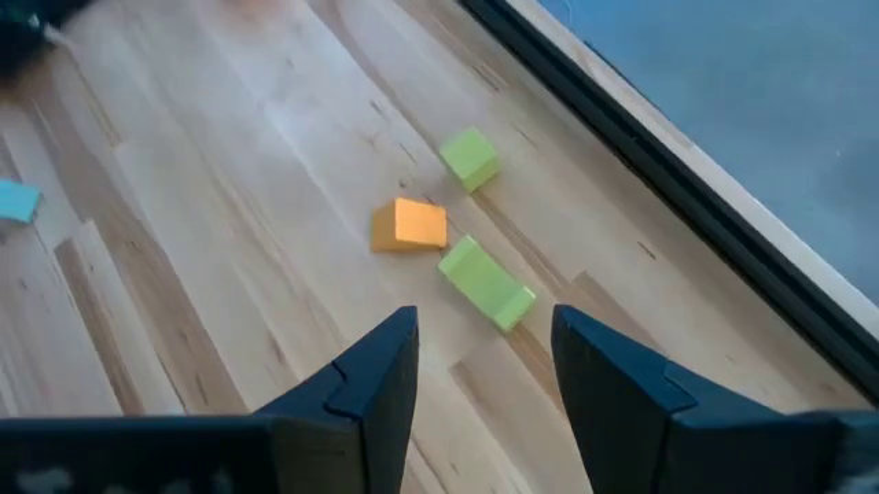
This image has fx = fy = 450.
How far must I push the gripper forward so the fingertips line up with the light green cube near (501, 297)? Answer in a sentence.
The forward offset of the light green cube near (501, 297) from the gripper's fingertips along the gripper's pointing direction is 16.0 centimeters.

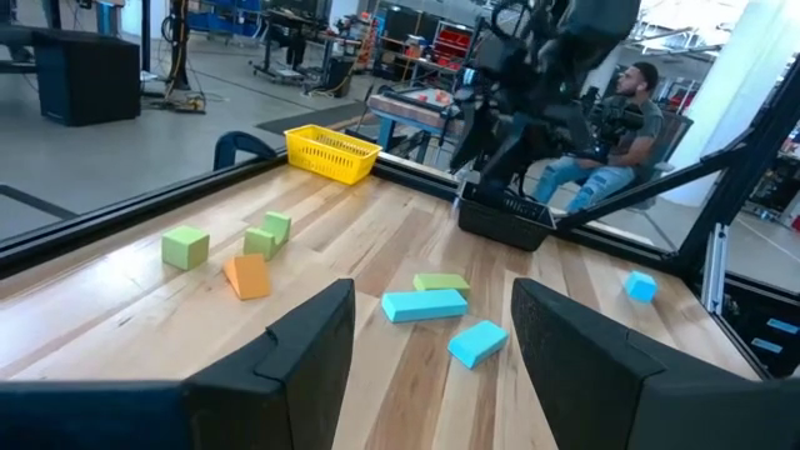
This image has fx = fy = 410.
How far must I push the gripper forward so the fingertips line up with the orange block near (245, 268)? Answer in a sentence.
The forward offset of the orange block near (245, 268) from the gripper's fingertips along the gripper's pointing direction is 24.8 centimeters.

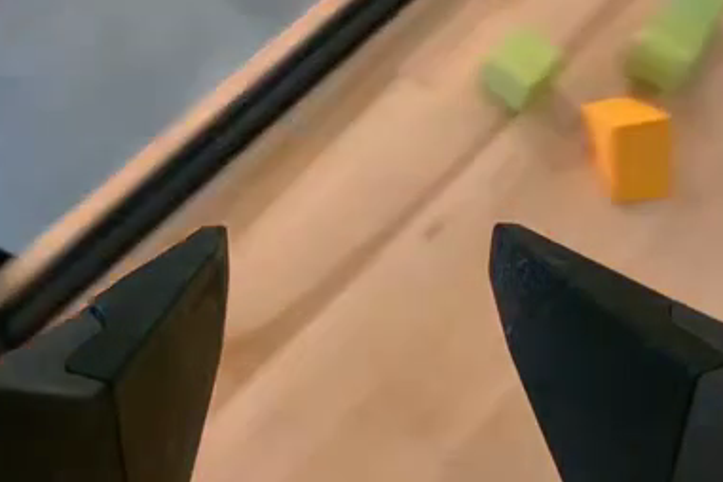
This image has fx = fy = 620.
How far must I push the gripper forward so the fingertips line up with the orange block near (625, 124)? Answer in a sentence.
The forward offset of the orange block near (625, 124) from the gripper's fingertips along the gripper's pointing direction is 18.6 centimeters.

